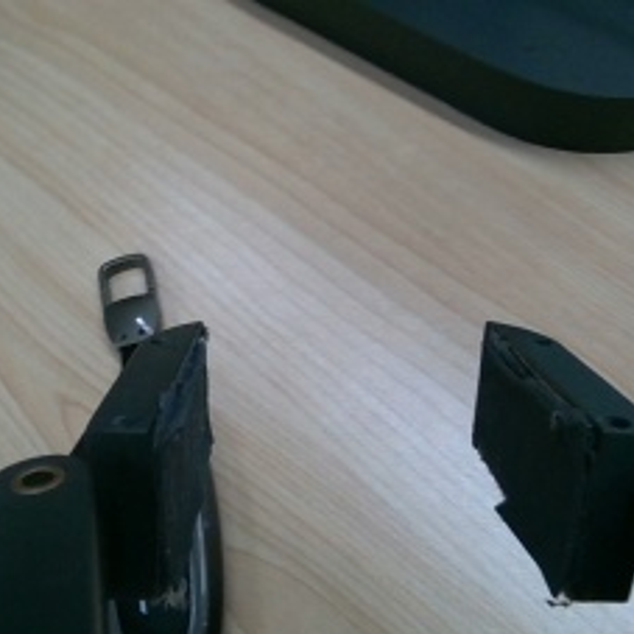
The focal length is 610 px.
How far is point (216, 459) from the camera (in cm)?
20.9
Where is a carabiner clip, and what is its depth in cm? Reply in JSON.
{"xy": [135, 311], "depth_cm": 22.6}
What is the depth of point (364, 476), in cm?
20.2
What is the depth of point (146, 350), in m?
0.09
